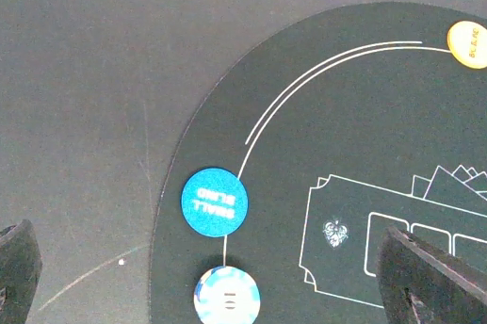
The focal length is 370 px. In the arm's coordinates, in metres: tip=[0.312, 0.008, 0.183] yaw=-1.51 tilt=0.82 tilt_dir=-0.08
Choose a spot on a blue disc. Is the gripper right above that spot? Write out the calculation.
Blue disc: pixel (215, 202)
Where the gripper would land: (174, 256)
Offset right in the picture: about 0.028 m
Offset up in the picture: about 0.037 m
Picture right, in the arm's axes = (cos(yaw), sin(yaw)) = (cos(-1.51), sin(-1.51)) = (0.061, -0.998)
Picture up, in the arm's axes = (-sin(yaw), cos(yaw)) = (0.998, 0.061)
Move = offset right * picture right + offset up * picture up = 0.028 * (0.061, -0.998) + 0.037 * (0.998, 0.061) = (0.039, -0.026) m
Target = tip + move = (0.312, 0.008) + (0.039, -0.026) = (0.351, -0.018) m
Distance to move = sqrt(0.039^2 + (-0.026)^2) = 0.047 m
Lined up (within 0.02 m)? 0.047 >= 0.02, so no
